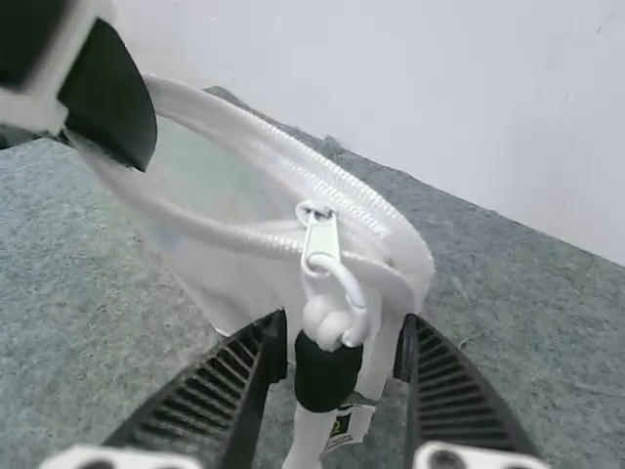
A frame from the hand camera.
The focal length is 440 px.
Find the depth of point (212, 110).
1) 15 centimeters
2) 32 centimeters
1

Of point (258, 407) and the pale wall at (439, 88), which lies nearer to the camera?
1) point (258, 407)
2) the pale wall at (439, 88)
1

Pick the nearer of point (284, 331) and point (491, 130).
1) point (284, 331)
2) point (491, 130)
1

What's the camera depth reading for point (419, 414)?
1) 14 centimeters
2) 3 centimeters
3) 9 centimeters
4) 5 centimeters
3

How far away does point (552, 222) sit from the point where this was shot?
1) 79 centimeters
2) 156 centimeters
3) 20 centimeters
4) 40 centimeters
4

I want to know how far point (491, 130) is from the pale wall at (439, 88).
1) 12 centimeters
2) 7 centimeters
3) 21 centimeters
2

